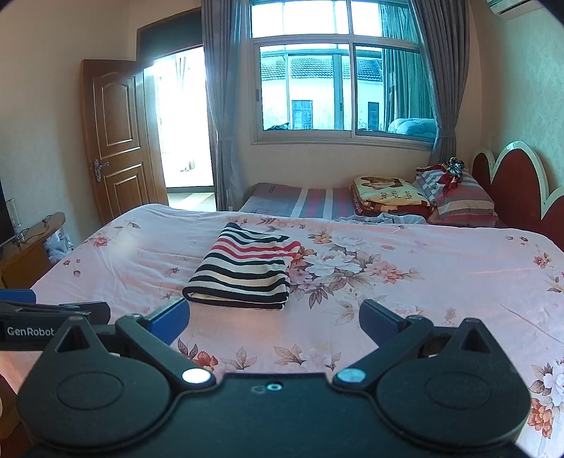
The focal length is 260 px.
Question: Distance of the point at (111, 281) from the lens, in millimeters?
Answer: 568 mm.

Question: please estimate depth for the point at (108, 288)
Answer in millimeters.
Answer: 546 mm.

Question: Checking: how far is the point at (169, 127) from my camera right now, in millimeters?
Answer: 3492 mm.

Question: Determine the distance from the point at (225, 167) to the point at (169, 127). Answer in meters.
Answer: 2.080 m.

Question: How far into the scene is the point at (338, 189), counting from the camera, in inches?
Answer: 83.5 in.

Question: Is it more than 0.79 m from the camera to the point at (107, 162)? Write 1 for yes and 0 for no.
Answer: 1

